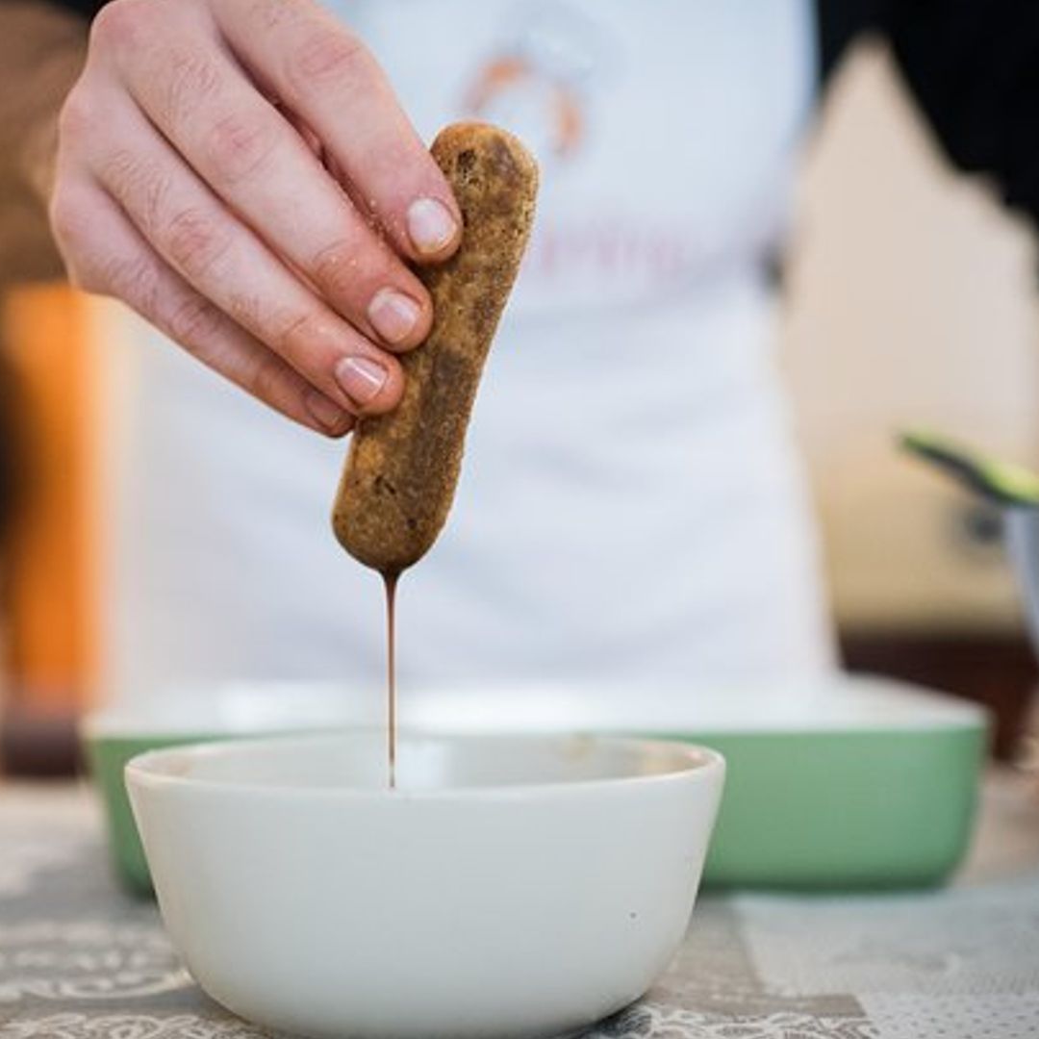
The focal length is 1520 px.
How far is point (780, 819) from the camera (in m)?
0.574
